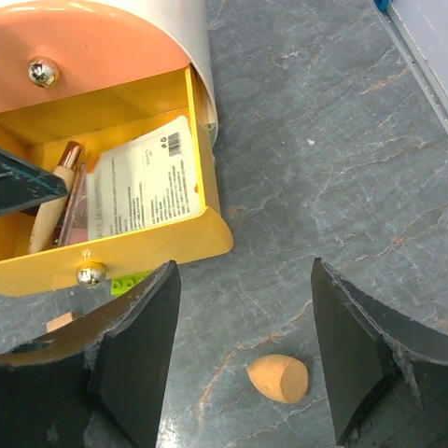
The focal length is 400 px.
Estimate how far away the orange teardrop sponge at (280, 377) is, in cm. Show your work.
Real size ~ 5.7 cm
Edges: (246, 369), (308, 385)
Apparent size = sqrt((308 - 246)**2 + (385 - 369)**2) = 64 px
Distance = focal length * real size / apparent size = 400 * 5.7 / 64 = 35.6 cm
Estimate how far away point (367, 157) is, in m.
0.46
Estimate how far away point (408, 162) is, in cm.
45.1
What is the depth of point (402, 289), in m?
0.40
